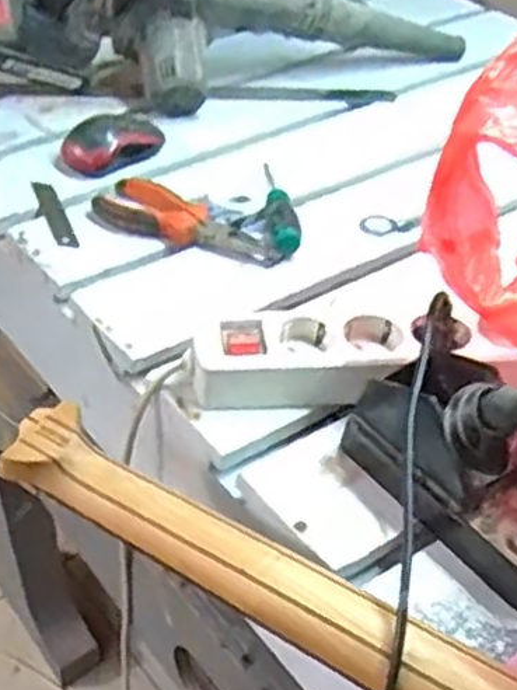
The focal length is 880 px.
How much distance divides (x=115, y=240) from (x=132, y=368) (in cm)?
14.0

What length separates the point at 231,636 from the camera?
0.62 metres

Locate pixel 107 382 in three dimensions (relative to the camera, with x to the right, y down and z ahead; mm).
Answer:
(-127, 31, 728)

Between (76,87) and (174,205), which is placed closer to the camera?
(174,205)

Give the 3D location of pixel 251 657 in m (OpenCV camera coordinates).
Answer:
(-0.004, 0.219, 0.601)

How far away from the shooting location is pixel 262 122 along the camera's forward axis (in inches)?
34.26

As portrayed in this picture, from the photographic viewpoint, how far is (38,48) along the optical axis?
82.7cm

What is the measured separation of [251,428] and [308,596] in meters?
0.16

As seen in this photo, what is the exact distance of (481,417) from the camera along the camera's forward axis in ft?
1.56

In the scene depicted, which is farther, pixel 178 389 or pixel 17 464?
pixel 178 389

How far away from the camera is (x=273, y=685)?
1.908ft

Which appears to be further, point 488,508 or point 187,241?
point 187,241

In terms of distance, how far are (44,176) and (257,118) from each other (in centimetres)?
22.5

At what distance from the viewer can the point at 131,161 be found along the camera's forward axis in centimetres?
77.7

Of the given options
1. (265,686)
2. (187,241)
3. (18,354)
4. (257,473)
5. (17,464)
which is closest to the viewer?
(17,464)

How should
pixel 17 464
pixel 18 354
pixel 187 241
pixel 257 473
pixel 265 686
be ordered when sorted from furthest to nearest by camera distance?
pixel 18 354, pixel 187 241, pixel 265 686, pixel 257 473, pixel 17 464

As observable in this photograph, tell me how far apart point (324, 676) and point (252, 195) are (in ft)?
1.33

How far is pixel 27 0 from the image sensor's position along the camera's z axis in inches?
31.69

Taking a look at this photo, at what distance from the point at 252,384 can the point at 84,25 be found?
0.45m

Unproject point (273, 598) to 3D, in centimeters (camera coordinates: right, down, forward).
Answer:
(0.8, 12.8, 43.6)

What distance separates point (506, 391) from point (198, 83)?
1.581 feet

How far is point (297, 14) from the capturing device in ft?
2.86

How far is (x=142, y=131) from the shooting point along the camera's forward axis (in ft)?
2.62
